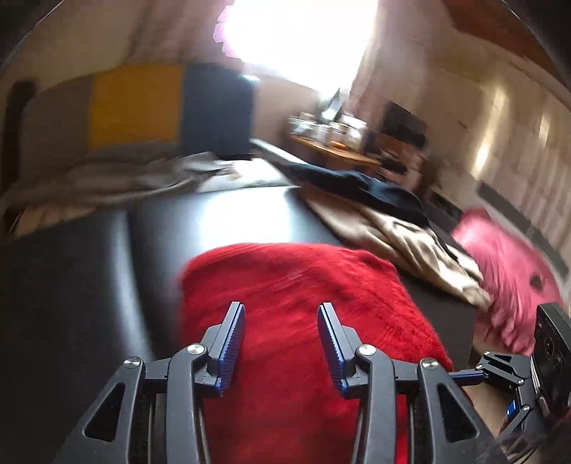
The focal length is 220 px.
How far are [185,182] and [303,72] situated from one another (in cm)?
117.8

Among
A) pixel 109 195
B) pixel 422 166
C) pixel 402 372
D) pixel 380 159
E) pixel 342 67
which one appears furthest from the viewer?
pixel 422 166

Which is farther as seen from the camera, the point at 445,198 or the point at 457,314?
the point at 445,198

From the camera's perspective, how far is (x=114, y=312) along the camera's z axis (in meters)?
0.186

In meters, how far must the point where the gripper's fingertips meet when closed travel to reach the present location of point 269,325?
0.036

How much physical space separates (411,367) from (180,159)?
0.854 metres

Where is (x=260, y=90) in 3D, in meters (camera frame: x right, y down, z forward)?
(-0.129, -0.928, 1.068)

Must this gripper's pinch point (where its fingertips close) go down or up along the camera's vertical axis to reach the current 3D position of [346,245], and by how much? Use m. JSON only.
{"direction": "up", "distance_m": 0.038}

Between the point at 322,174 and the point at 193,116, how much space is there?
0.651 metres

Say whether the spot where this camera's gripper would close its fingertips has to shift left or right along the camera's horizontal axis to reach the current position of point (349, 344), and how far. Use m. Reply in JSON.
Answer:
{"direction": "right", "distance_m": 0.029}

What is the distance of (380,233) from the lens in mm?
401

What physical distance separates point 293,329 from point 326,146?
1299 millimetres

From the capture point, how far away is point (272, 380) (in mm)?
130

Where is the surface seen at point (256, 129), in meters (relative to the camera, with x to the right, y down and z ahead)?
(-0.157, -0.728, 1.220)

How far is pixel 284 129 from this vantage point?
1.332m

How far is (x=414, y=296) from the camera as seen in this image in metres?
0.325

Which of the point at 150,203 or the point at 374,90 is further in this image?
the point at 374,90

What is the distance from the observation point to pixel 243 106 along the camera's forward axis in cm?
86.3

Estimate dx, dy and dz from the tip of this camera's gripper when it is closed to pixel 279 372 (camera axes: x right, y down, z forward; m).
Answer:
(-0.001, 0.051, 0.003)

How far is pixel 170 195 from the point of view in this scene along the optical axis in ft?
1.890

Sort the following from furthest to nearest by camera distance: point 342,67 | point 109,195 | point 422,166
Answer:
point 422,166 → point 342,67 → point 109,195

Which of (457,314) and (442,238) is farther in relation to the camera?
(442,238)

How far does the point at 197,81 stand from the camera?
2.240ft

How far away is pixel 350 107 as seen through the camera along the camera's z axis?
134.1cm

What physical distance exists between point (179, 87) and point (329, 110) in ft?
3.633

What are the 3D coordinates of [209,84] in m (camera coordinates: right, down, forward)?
(-0.312, -0.701, 0.721)

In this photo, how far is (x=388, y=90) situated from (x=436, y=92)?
0.953 m
